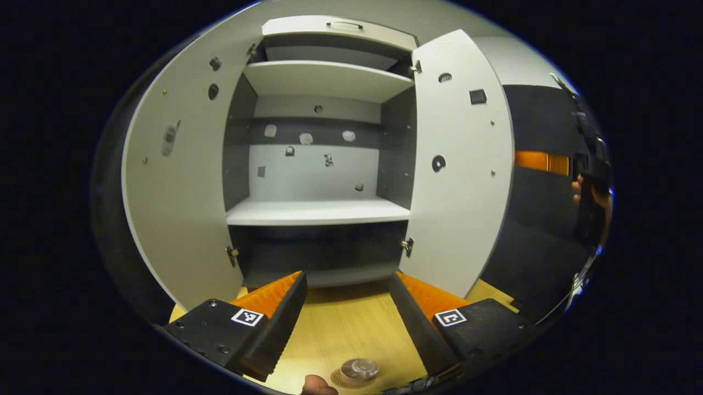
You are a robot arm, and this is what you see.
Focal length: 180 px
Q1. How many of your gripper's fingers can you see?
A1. Two fingers

Q2. For my depth test, please say which of the wooden worktop at pixel 345,329 and the spot at 391,224 is the farther object.
A2. Farther: the spot at 391,224

Q3. Roughly how far is the spot at 347,283 from the wooden worktop at pixel 345,329 in the actual scene? Round it.
A3. Close to 0.14m.

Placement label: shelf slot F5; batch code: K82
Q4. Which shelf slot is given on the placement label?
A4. Slot F5

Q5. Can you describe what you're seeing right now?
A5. I see an open white cabinet with dark grey inner sides and small patches stuck on its panels, standing on a light wooden surface, with my two black and orange gripper fingers in front.

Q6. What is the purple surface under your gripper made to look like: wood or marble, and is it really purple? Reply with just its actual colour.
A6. Yellow

